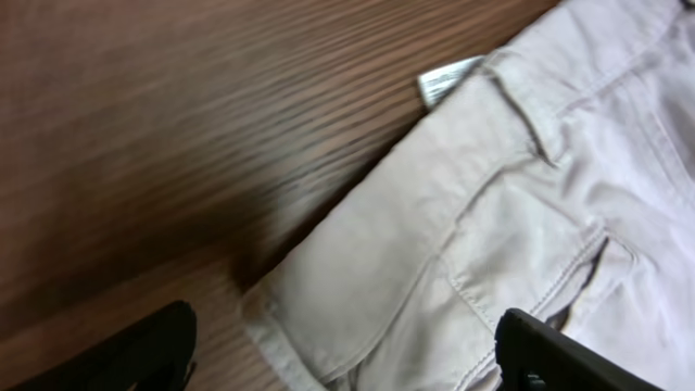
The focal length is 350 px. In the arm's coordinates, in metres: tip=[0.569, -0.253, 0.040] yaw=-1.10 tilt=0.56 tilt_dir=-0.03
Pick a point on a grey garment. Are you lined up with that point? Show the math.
Grey garment: at (522, 210)
Where the gripper would land: (315, 288)
Error right in the picture ≈ 0.087 m
Error up in the picture ≈ 0.031 m
Picture right, in the arm's axes = (cos(yaw), sin(yaw)) = (cos(-1.10), sin(-1.10)) = (0.454, -0.891)
Picture up, in the arm's axes = (-sin(yaw), cos(yaw)) = (0.891, 0.454)
Move = error right × picture right + error up × picture up = 0.087 × (0.454, -0.891) + 0.031 × (0.891, 0.454) = (0.067, -0.063) m
Goal = tip + move = (0.569, -0.253) + (0.067, -0.063) = (0.636, -0.316) m
Length of the move = √(0.067² + (-0.063)²) = 0.092 m
Lined up (within 0.02 m)? 0.092 ≥ 0.02, so no
